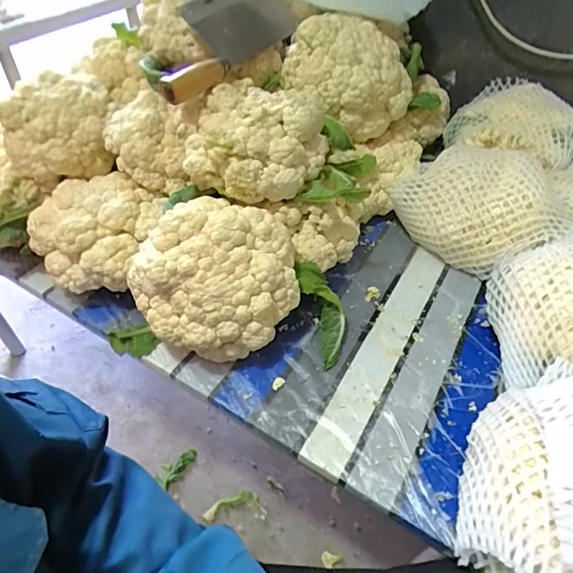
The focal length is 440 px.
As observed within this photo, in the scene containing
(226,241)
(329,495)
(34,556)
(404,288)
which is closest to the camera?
(34,556)

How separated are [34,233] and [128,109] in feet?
0.64

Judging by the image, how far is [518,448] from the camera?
15.16 inches

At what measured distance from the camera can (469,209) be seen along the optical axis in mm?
597

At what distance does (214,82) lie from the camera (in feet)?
1.71

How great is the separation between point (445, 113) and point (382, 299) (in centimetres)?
41.4

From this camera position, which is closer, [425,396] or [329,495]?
[425,396]

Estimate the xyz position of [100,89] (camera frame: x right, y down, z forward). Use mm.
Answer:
(-243, -258, 580)

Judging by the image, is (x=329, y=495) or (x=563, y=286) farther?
(x=329, y=495)

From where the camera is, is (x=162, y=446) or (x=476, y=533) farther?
(x=162, y=446)

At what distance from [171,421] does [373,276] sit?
0.54 metres

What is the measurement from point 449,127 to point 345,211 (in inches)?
13.20

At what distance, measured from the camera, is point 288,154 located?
0.51 m

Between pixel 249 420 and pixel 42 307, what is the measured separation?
0.79 meters

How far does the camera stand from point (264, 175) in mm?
504

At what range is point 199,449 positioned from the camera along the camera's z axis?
2.957ft

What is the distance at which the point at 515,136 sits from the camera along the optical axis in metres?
0.69

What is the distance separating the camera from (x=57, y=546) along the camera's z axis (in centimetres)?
29.2

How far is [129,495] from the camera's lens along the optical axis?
0.35 m

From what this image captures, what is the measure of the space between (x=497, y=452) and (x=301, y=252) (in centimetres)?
30.1

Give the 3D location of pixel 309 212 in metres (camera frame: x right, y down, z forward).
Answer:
(0.028, -0.093, 0.557)

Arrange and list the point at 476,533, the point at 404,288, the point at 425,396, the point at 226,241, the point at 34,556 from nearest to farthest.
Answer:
1. the point at 34,556
2. the point at 476,533
3. the point at 226,241
4. the point at 425,396
5. the point at 404,288

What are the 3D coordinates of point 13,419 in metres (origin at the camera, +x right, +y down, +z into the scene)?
(-0.155, 0.076, 0.252)
